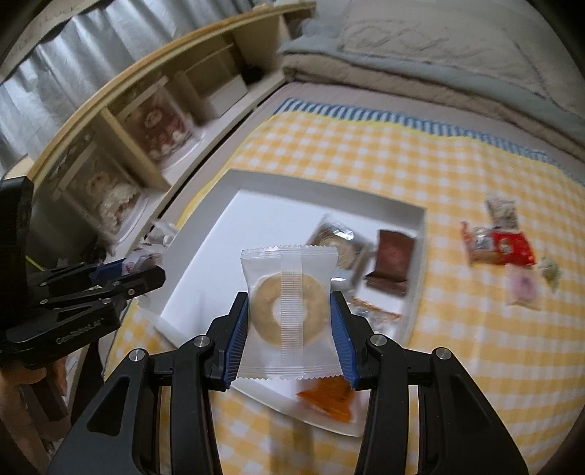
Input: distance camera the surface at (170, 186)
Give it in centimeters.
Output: About 44.0 cm from the camera.
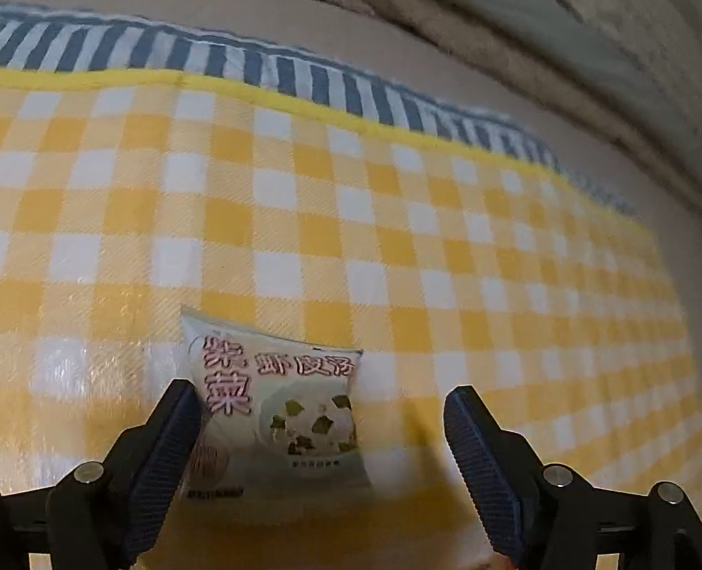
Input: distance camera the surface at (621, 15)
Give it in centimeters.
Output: About 31.6 cm from the camera.
